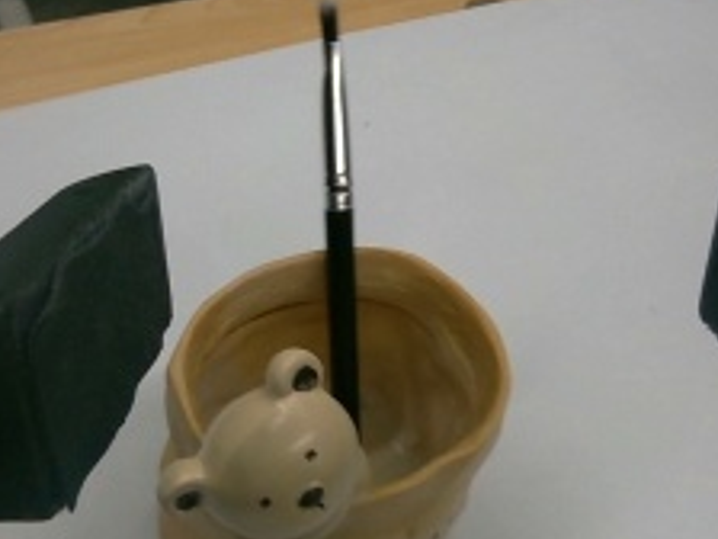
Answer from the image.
Question: Need depth of point (274, 56) from the camera.
Options: 0.371 m | 0.254 m
Answer: 0.371 m

Question: For this image, is the camera closer to the cup at (431, 412) or not, when compared with point (479, 376)?
Options: Yes | No
Answer: No

Question: how far between point (245, 386) and the cup at (431, 412)
Options: 0.054 m | 0.033 m | 0.087 m
Answer: 0.054 m

